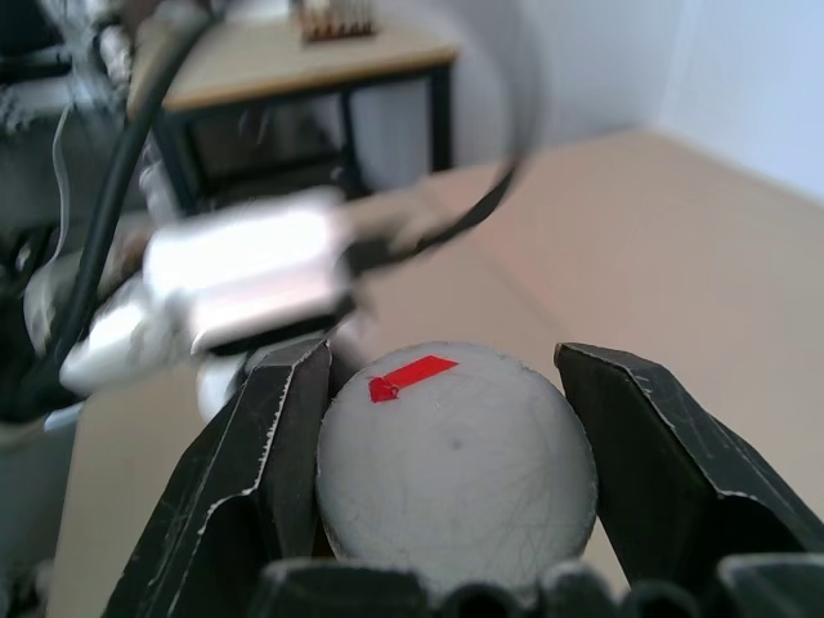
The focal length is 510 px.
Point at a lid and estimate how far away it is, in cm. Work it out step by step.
Location: (457, 466)
Edges: (317, 468), (595, 468)
Size in the image = 595 - 317 = 278 px
True size ≈ 4.4 cm
Distance from the camera = focal length · true size / size in the image = 510 · 4.4 / 278 = 8.1 cm
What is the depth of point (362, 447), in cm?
8.1
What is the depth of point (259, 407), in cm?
7.0
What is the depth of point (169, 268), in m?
0.12
